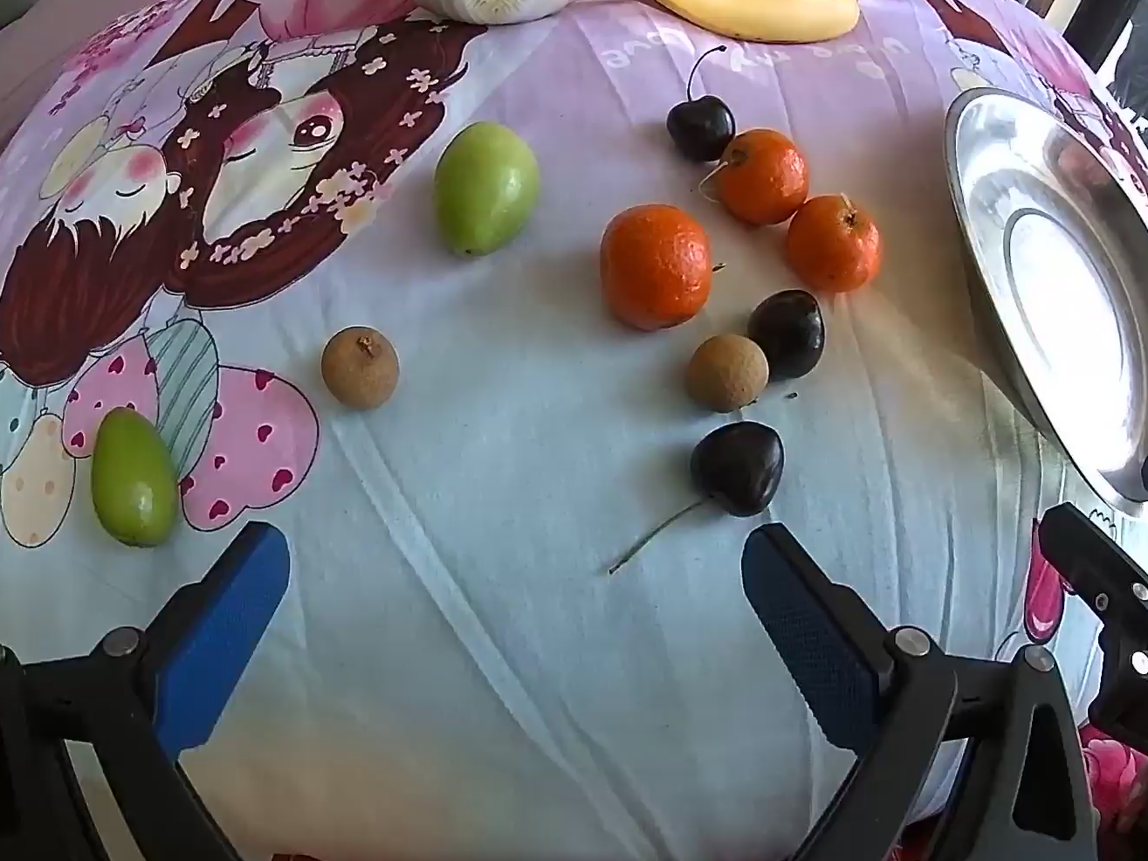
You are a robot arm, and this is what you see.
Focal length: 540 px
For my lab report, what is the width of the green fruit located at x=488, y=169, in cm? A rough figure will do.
4cm.

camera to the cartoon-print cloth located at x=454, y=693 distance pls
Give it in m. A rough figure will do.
0.14m.

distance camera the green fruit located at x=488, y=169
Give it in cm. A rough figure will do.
17cm.

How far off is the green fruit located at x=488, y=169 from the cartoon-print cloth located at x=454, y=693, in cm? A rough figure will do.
17cm.

